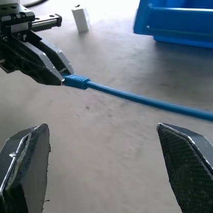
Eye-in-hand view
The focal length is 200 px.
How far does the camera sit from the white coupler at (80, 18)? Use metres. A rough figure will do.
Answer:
Roughly 0.30 m.
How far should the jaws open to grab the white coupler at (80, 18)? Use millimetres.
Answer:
Best guess: 20 mm.
